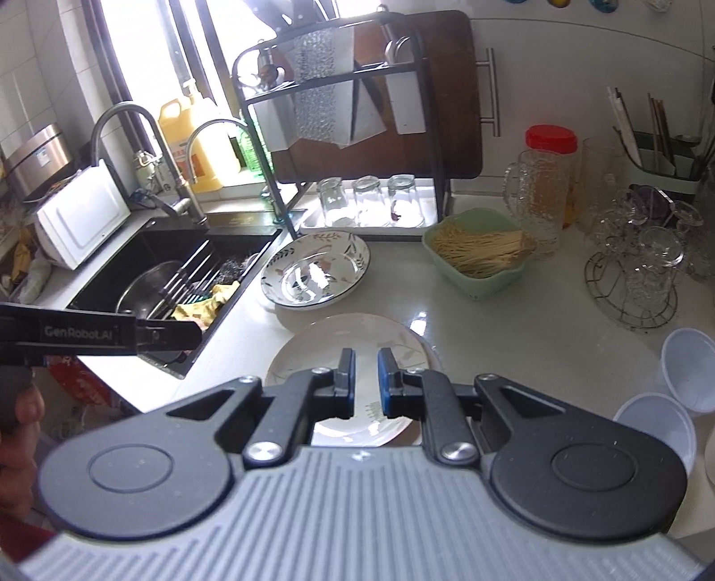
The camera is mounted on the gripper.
> quick check: the spot at (304, 529) or the flower-patterned plate near (317, 270) closer to cam? Answer in a sentence.
The spot at (304, 529) is nearer.
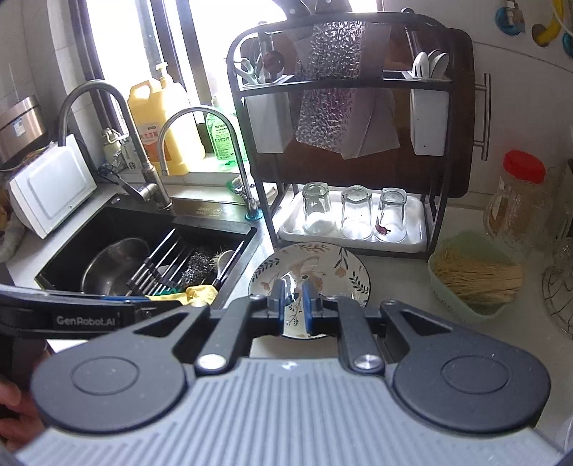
> quick check: the spot at (162, 252) or the green noodle basket near (473, 276) closer to cam? Answer in a sentence.
The green noodle basket near (473, 276) is nearer.
